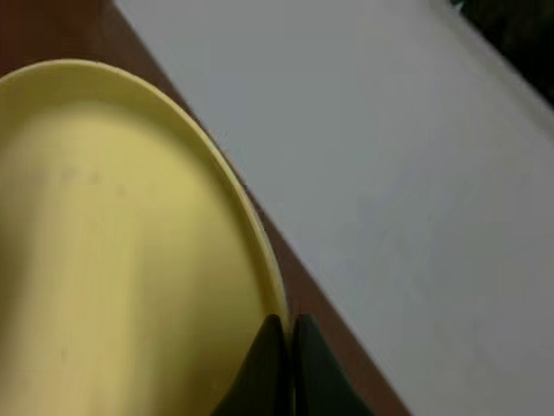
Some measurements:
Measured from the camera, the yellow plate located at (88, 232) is 143 mm away.
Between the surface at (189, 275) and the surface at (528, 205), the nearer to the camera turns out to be the surface at (189, 275).
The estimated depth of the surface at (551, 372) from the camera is 423 mm.
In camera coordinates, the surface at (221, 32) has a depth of 578 mm.
